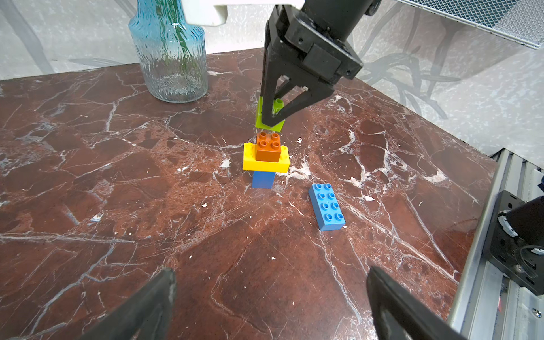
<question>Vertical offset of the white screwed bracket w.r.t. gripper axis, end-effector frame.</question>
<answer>4.8 inches up</answer>
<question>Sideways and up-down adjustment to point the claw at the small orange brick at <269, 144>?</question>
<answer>0.1 inches left and 0.0 inches up</answer>
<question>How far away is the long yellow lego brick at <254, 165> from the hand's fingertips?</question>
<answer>about 6.9 inches</answer>
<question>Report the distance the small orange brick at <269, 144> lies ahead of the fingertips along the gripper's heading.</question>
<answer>about 6.9 inches</answer>
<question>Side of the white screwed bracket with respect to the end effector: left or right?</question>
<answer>left</answer>
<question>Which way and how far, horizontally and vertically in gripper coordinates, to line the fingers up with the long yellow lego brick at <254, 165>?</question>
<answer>0.9 inches left and 1.1 inches down</answer>
